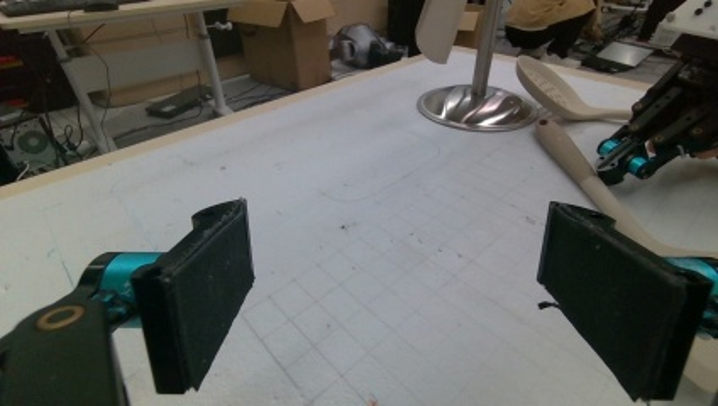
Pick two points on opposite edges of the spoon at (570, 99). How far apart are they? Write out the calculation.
Real size ~ 12.2 cm
Edges: (516, 71), (608, 119)
Size in the image = sqrt((608 - 516)**2 + (119 - 71)**2) = 104 px
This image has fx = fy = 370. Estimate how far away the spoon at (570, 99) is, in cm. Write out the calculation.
Distance from the camera = focal length * real size / size in the image = 370 * 12.2 / 104 = 43.4 cm
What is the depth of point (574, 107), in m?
0.43
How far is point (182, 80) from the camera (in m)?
2.18
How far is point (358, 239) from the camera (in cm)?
27.5
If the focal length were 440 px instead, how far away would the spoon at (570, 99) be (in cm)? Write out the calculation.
Distance from the camera = focal length * real size / size in the image = 440 * 12.2 / 104 = 51.6 cm
